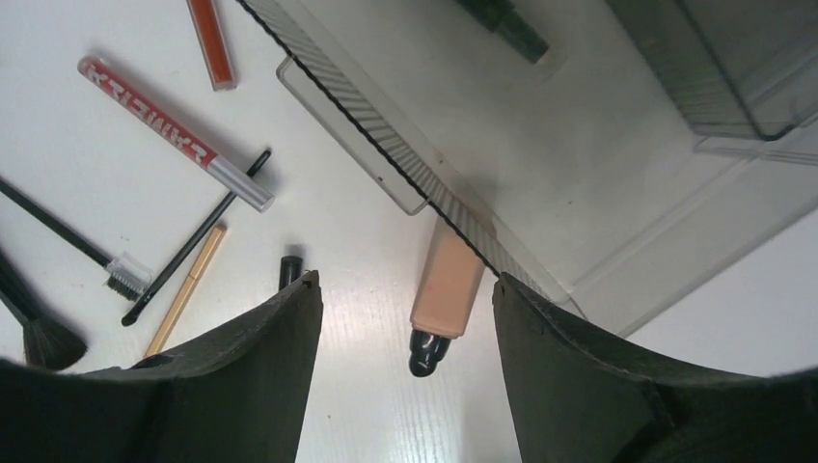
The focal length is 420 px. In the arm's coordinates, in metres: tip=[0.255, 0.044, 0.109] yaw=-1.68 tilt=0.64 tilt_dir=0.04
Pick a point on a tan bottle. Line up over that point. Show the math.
Tan bottle: at (447, 285)
Going straight down, the gripper lands at: (427, 216)
Gap right in the image ≈ 0.012 m
Gap up in the image ≈ -0.030 m
Image right, in the arm's axes = (cos(yaw), sin(yaw)) = (cos(-1.68), sin(-1.68)) = (-0.109, -0.994)
Image up, in the arm's axes = (-sin(yaw), cos(yaw)) = (0.994, -0.109)
Move = gap right * image right + gap up * image up = 0.012 * (-0.109, -0.994) + (-0.030) * (0.994, -0.109) = (-0.031, -0.009) m
Target = tip + move = (0.255, 0.044) + (-0.031, -0.009) = (0.224, 0.035) m
Length of the move = sqrt((-0.031)^2 + (-0.009)^2) = 0.032 m
Already lined up (within 0.02 m)? 0.032 >= 0.02, so no
